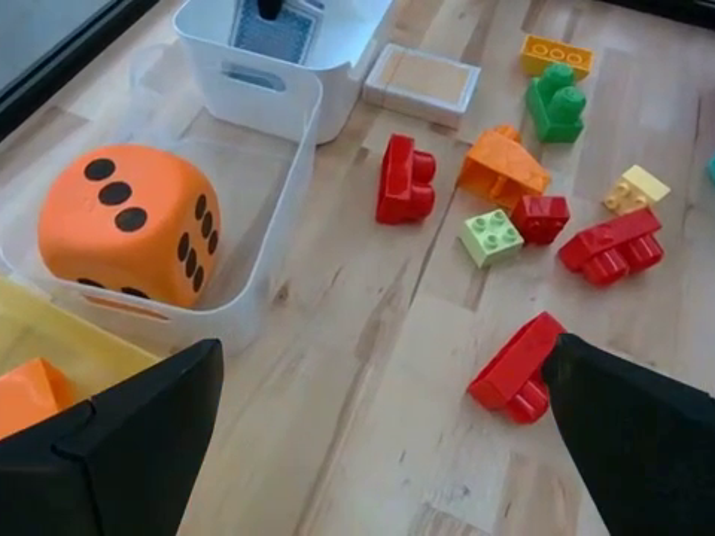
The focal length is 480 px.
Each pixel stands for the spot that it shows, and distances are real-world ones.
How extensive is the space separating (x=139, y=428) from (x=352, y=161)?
351 millimetres

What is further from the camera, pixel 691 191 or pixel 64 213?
pixel 691 191

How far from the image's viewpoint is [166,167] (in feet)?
0.899

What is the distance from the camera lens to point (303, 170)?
0.344 meters

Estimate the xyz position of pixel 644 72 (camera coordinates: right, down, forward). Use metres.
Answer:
(0.287, -0.196, 0.493)

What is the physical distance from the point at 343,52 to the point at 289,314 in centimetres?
28.5

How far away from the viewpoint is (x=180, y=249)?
270mm

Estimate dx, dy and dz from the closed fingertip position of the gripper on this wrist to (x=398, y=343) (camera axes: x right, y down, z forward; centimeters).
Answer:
(2.1, 3.0, 21.1)

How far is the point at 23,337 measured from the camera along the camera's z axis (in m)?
0.303

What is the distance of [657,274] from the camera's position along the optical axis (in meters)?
0.364

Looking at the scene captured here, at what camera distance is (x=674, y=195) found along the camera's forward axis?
407 mm

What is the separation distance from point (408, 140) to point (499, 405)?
203 millimetres

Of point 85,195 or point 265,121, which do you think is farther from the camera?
point 265,121

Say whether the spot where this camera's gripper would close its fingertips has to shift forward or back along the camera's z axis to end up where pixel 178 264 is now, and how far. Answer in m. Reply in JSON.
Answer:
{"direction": "forward", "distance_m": 0.159}

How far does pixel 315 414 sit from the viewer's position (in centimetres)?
29.3

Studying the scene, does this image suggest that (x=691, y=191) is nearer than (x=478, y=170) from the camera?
No

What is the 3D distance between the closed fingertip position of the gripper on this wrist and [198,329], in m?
0.181

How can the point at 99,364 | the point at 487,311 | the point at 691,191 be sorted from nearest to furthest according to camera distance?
the point at 99,364
the point at 487,311
the point at 691,191

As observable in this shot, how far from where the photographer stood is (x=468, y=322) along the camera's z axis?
0.332 m

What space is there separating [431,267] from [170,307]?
186 mm

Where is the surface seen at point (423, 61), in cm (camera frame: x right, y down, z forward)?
(6.0, -18.9, 44.6)

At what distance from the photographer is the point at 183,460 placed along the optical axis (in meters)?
0.085

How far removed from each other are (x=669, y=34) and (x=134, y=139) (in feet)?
1.827

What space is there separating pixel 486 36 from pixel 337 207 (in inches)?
10.81

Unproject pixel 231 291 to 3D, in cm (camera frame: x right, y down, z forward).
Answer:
(-8.8, 1.6, 33.2)

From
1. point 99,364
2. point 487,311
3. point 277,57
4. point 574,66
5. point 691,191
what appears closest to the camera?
point 99,364

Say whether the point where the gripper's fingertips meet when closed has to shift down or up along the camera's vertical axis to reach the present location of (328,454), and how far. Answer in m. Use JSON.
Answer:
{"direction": "down", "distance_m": 0.090}
